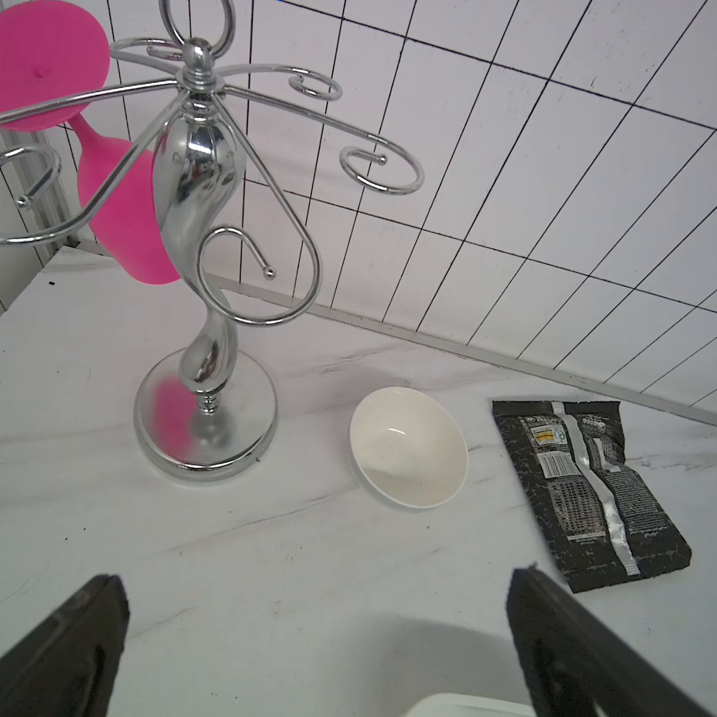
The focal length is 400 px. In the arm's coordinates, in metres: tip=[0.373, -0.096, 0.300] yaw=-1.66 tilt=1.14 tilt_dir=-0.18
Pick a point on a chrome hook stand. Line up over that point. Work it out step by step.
Chrome hook stand: pixel (204, 429)
Where the gripper would land: (233, 662)
Offset right in the picture ≈ -0.050 m
Offset up in the picture ≈ 0.179 m
Picture right, in the arm's axes = (cos(yaw), sin(yaw)) = (cos(-1.66), sin(-1.66)) = (-0.089, -0.996)
Picture up, in the arm's axes = (-sin(yaw), cos(yaw)) = (0.996, -0.089)
Move = offset right · picture right + offset up · picture up = -0.050 · (-0.089, -0.996) + 0.179 · (0.996, -0.089) = (0.183, 0.034) m
Goal = tip + move = (0.373, -0.096) + (0.183, 0.034) = (0.556, -0.062) m
Length of the move = √(0.183² + 0.034²) = 0.186 m
Lined up to begin with (within 0.02 m)? 0.186 ≥ 0.02, so no
